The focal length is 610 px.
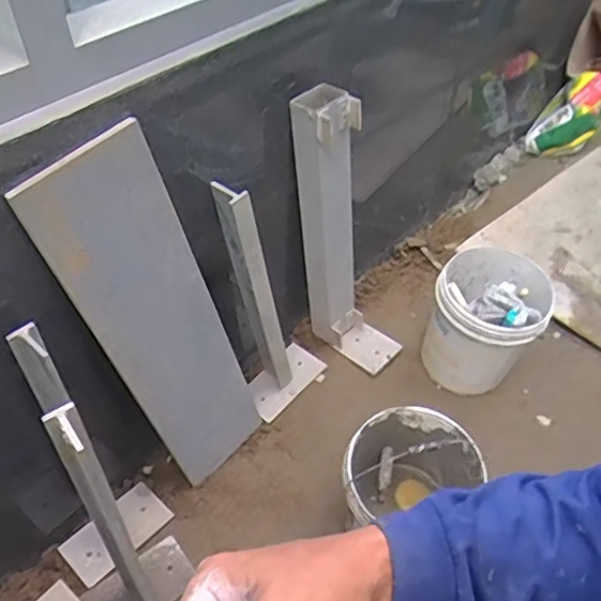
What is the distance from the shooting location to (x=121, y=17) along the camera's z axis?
1.033 meters

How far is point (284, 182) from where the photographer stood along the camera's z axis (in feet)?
5.128

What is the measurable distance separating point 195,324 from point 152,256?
0.219 metres

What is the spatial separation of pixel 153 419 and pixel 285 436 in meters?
0.451

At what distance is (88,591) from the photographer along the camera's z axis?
139.5cm

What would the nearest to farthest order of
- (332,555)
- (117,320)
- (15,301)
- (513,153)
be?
(332,555)
(15,301)
(117,320)
(513,153)

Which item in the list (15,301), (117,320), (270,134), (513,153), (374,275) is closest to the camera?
(15,301)

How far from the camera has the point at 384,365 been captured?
182.7 centimetres

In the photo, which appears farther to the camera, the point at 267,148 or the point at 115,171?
the point at 267,148

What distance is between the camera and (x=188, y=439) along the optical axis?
1.472 meters

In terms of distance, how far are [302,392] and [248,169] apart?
2.111 ft

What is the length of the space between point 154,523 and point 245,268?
69.1 cm

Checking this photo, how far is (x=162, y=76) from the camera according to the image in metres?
1.098

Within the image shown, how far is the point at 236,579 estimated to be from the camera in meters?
0.321

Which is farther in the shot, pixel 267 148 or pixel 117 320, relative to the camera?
pixel 267 148

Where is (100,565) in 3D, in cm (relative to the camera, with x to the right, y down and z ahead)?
(-46.8, 61.9, 142.0)

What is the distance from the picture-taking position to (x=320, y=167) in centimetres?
147.0

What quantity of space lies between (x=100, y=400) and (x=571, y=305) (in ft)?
4.853

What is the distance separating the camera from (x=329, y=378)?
5.773 ft

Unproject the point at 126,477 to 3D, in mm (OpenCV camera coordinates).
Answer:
(-464, 472, 1622)

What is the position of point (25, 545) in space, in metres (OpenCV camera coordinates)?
(-0.645, 0.575, 1.424)

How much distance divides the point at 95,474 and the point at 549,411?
48.52 inches

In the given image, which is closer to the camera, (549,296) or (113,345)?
(113,345)
